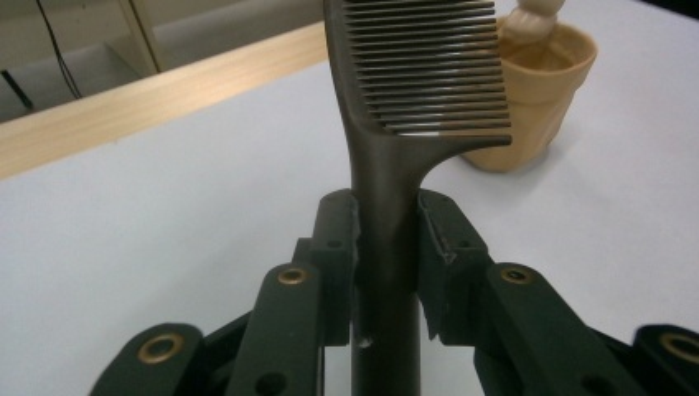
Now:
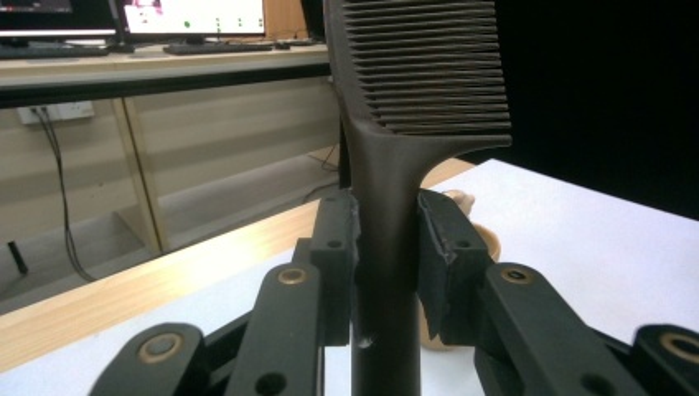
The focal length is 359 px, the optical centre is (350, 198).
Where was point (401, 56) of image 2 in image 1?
moved
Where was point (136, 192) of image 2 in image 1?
[126, 18]
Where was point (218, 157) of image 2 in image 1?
out of view
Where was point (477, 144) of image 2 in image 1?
on the gripper
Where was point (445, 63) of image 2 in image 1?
moved
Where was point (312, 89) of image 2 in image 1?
out of view
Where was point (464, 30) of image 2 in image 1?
moved
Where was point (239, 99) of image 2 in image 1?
out of view
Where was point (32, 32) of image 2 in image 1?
out of view
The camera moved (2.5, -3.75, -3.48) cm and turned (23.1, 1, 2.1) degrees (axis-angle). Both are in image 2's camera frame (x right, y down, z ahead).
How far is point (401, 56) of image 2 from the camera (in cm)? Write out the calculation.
In image 1: it moved, so can't triangulate
Depth by eye ≈ 8.9 cm
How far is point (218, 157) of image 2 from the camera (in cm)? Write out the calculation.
In image 1: out of view, so can't triangulate
Depth by eye ≈ 145.4 cm
